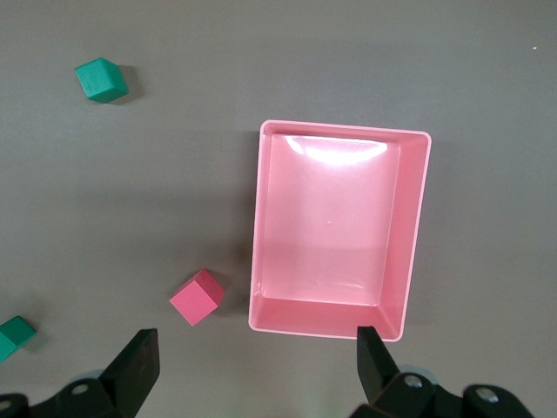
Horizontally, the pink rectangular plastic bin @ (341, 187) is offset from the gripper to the right.
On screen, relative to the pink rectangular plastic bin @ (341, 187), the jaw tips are lower.
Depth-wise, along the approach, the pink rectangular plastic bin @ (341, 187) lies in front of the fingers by 42.3 centimetres.
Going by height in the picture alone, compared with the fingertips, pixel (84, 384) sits lower.
